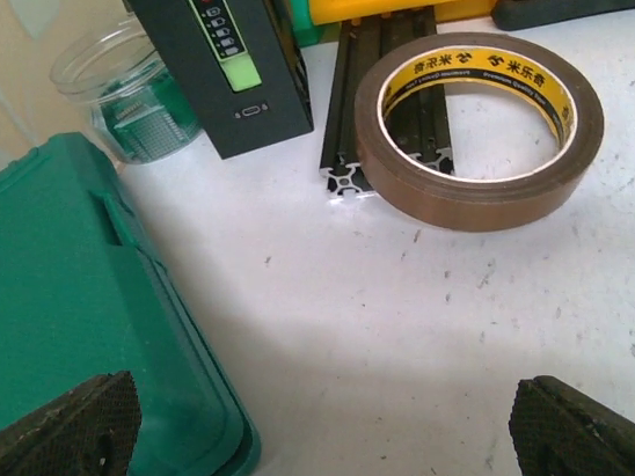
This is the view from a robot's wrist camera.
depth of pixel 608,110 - 207 mm
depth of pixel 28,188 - 237 mm
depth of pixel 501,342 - 155 mm
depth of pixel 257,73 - 229 mm
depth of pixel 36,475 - 66 mm
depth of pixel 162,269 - 190 mm
